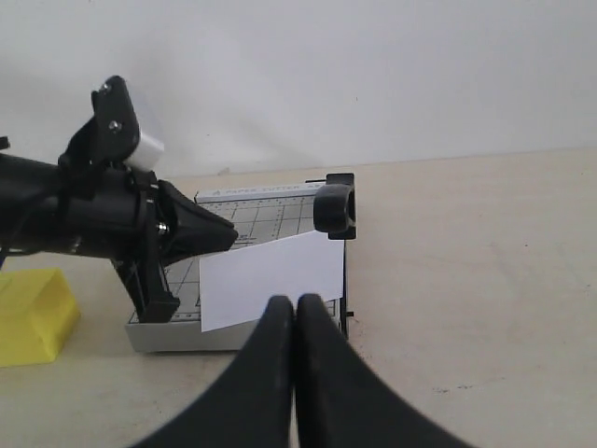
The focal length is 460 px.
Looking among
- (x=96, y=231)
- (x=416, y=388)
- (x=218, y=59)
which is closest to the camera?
(x=96, y=231)

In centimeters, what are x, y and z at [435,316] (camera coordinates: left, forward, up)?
(-11.9, 39.9, -9.7)

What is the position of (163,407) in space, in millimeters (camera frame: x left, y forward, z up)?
(102, 355, -155)

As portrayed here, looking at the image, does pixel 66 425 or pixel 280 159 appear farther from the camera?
pixel 280 159

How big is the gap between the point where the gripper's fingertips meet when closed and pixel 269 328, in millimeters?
25

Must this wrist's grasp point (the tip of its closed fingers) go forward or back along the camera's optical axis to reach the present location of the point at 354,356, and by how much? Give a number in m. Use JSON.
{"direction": "back", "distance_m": 0.033}

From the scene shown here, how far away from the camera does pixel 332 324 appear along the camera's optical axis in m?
0.10

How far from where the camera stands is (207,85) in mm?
654

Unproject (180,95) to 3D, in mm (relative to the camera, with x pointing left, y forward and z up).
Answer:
(168, 667, 158)

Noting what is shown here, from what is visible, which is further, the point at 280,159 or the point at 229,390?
the point at 280,159

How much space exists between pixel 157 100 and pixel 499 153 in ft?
1.64

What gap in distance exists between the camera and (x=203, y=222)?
33.0 centimetres

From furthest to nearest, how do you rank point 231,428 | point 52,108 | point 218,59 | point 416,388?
point 52,108 > point 218,59 > point 416,388 > point 231,428

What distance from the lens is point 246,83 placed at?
0.65 m

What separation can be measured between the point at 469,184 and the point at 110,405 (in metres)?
0.47

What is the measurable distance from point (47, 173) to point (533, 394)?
0.35 m

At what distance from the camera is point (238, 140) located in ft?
2.28

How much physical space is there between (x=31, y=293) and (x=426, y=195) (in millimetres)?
444

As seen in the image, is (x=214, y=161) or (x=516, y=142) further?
(x=214, y=161)

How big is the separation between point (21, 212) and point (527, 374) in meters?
0.35

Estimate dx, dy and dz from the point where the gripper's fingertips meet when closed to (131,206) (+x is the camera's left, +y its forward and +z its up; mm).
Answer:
(107, 179, 31)

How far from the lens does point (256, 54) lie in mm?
623

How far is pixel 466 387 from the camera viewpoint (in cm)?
33.4

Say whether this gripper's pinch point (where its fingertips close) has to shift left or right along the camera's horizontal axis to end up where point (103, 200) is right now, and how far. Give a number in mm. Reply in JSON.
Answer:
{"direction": "left", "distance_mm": 121}

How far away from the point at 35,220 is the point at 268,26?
42.6cm

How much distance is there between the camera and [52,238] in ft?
0.92

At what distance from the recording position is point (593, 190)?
1.786 ft
